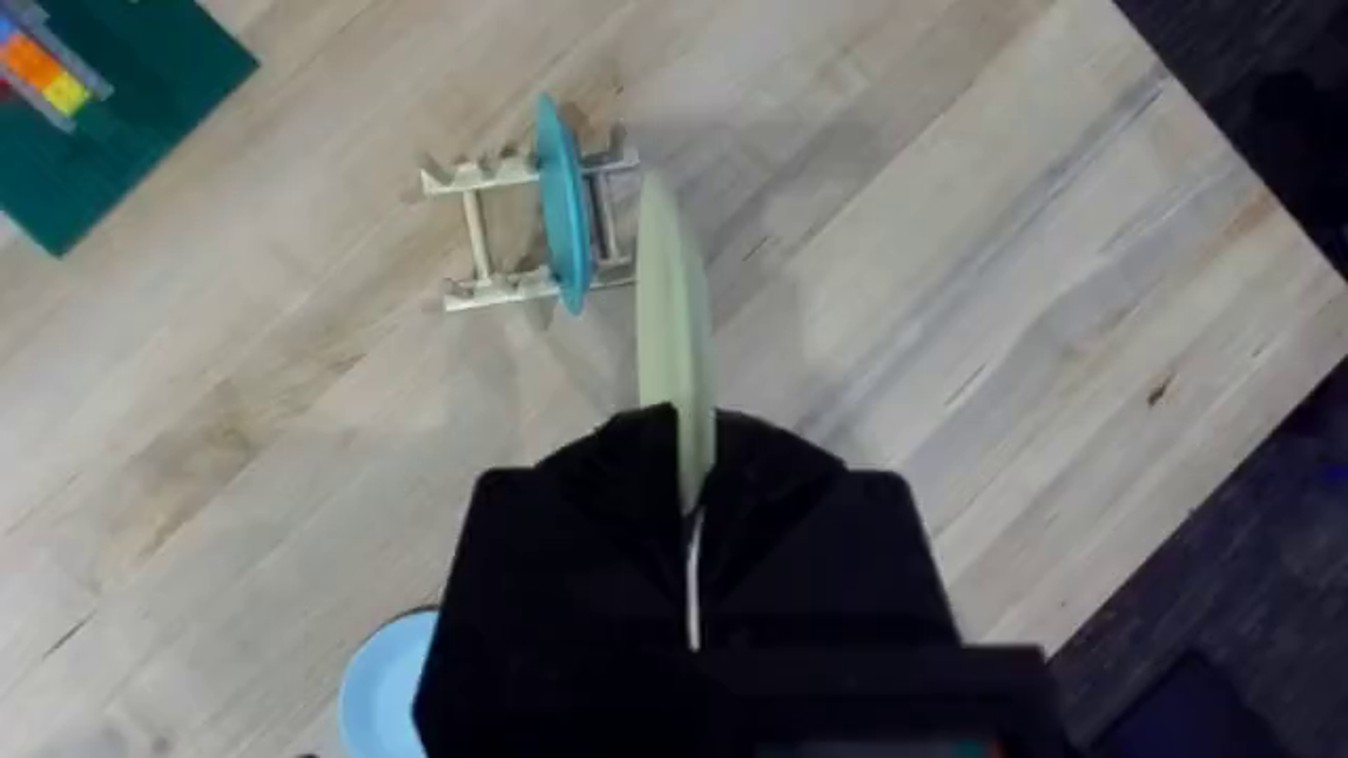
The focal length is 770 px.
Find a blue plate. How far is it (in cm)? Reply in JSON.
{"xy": [569, 228], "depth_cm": 35.9}
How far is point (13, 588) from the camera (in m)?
0.442
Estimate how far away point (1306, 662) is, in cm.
146.9
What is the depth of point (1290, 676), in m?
1.461
